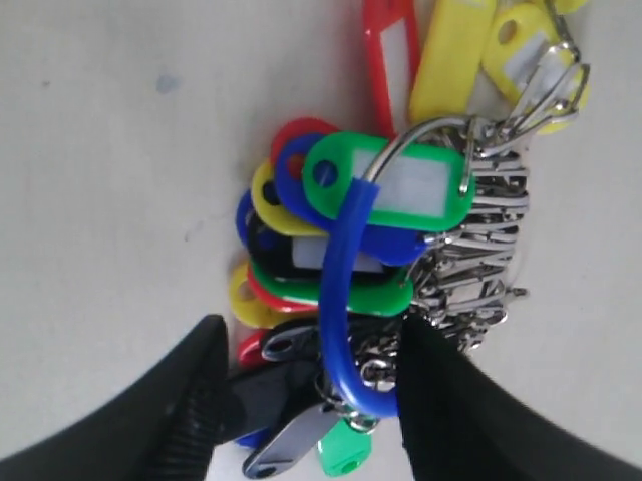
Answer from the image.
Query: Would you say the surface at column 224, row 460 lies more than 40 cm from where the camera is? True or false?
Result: False
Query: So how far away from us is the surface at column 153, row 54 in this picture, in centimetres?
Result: The surface at column 153, row 54 sits about 10.9 cm away.
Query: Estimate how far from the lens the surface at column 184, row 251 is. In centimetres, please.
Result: Roughly 13.1 cm from the viewpoint.
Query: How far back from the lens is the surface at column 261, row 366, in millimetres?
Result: It's 152 mm away.
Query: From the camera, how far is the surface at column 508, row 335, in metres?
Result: 0.211 m or so.
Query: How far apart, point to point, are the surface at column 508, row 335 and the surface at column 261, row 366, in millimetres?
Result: Estimated: 114 mm.
